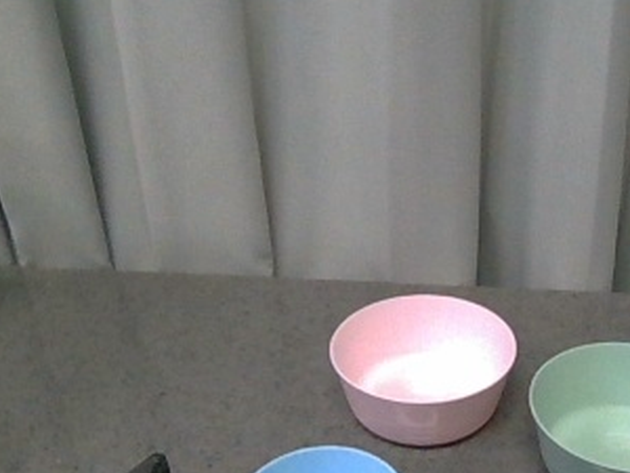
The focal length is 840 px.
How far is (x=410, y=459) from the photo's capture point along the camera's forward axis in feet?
1.64

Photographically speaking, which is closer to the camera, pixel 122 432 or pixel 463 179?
pixel 122 432

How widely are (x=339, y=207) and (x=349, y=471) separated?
0.31 m

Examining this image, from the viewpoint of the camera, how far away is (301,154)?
2.191 ft

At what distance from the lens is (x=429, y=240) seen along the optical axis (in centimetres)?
66.7

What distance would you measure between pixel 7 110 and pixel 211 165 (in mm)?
152

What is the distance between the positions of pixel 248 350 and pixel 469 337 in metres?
0.16

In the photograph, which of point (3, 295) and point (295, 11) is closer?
point (295, 11)

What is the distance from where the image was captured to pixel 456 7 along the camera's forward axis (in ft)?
1.91

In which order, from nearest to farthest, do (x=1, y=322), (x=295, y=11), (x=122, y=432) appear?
(x=122, y=432), (x=295, y=11), (x=1, y=322)

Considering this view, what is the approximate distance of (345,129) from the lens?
642mm

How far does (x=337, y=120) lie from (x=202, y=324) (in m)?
0.19

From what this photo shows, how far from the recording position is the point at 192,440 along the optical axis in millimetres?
535

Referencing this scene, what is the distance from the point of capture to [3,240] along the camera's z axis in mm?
754

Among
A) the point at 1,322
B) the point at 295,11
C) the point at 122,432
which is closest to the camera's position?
the point at 122,432

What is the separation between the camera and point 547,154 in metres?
0.63

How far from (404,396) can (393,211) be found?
16.5 centimetres

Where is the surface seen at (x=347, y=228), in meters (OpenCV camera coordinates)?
(0.028, -0.006, 0.684)

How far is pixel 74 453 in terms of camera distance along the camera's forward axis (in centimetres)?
53.6

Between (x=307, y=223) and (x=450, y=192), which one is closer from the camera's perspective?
(x=450, y=192)

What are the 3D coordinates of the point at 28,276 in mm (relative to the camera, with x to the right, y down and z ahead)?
(-239, 35, 744)

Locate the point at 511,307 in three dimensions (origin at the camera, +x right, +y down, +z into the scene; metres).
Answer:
(0.155, 0.056, 0.647)

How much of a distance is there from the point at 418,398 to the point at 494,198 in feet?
0.65
